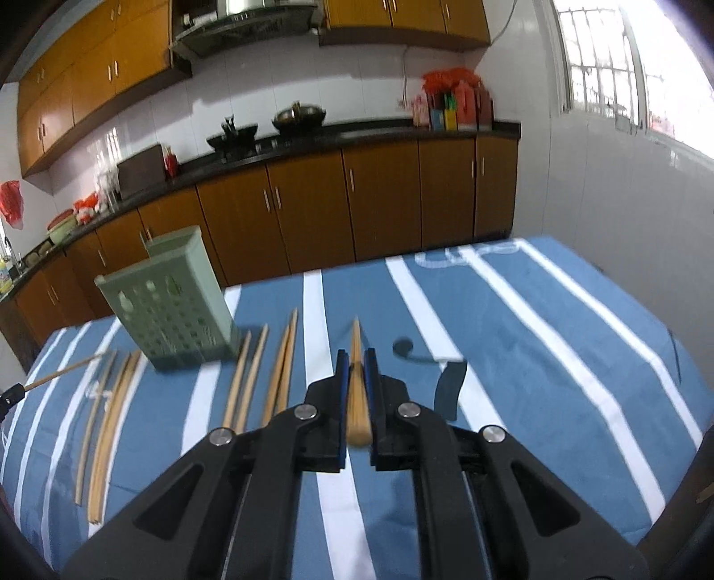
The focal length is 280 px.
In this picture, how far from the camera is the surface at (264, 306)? 0.373 meters
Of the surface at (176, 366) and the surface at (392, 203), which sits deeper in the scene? The surface at (392, 203)
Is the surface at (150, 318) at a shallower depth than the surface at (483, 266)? Yes
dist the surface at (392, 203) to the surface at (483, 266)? 1.142 meters
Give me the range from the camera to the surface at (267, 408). 0.230 meters
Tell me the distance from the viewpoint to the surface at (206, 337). 0.271 meters
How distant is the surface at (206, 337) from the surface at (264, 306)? 0.113 meters
